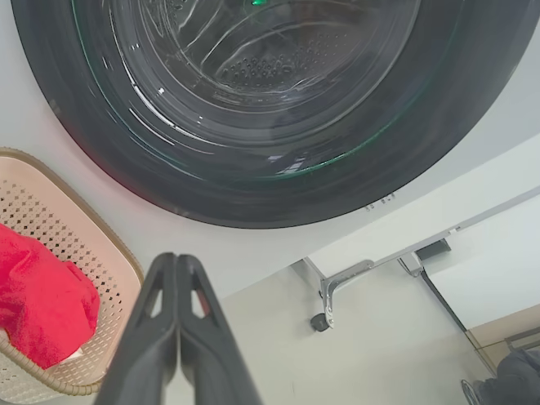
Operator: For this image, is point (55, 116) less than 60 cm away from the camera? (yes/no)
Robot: yes
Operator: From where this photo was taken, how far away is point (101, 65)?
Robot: The estimated depth of point (101, 65) from the camera is 42.4 cm.
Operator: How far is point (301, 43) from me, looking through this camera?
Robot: The distance from the camera to point (301, 43) is 47.6 cm.
